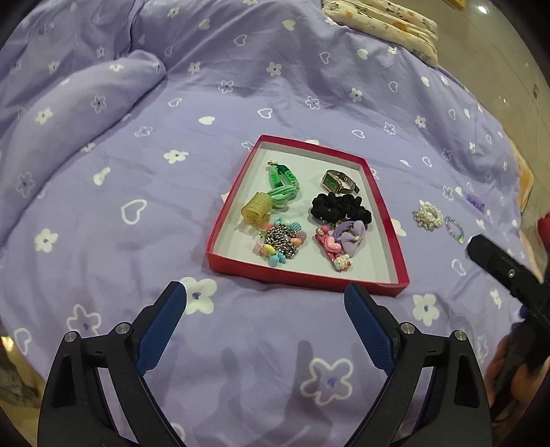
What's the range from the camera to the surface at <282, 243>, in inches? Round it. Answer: Close to 9 inches.
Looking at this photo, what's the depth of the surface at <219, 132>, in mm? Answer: Roughly 402 millimetres from the viewpoint.
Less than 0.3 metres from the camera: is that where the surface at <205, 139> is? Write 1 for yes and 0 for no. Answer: 0
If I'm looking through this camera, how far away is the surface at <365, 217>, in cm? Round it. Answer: Looks like 27 centimetres.
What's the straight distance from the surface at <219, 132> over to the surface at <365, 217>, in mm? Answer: Just about 323 millimetres.
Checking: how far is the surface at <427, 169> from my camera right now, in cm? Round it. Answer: The surface at <427, 169> sits about 45 centimetres away.
